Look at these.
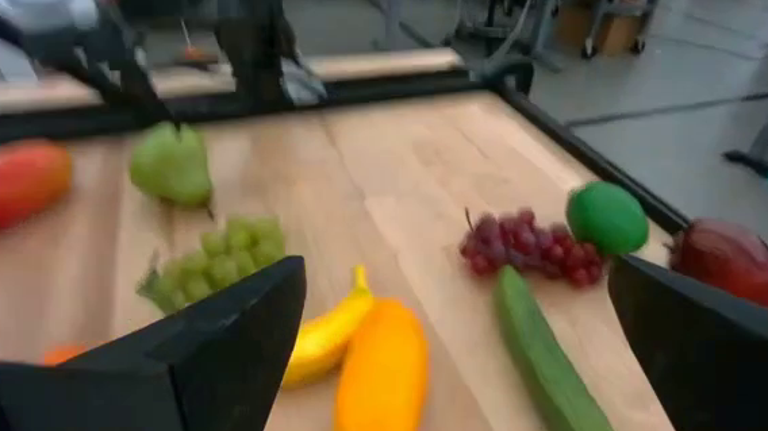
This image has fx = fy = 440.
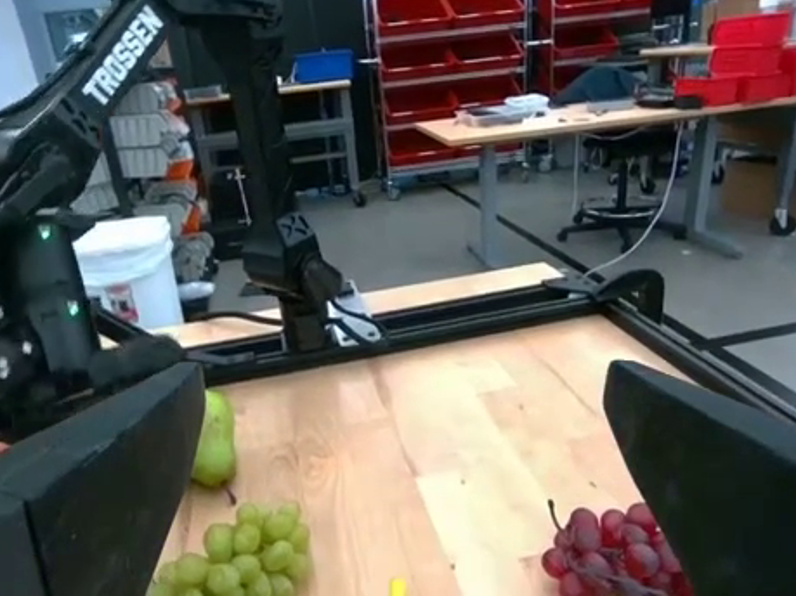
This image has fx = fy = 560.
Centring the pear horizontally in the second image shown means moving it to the right.
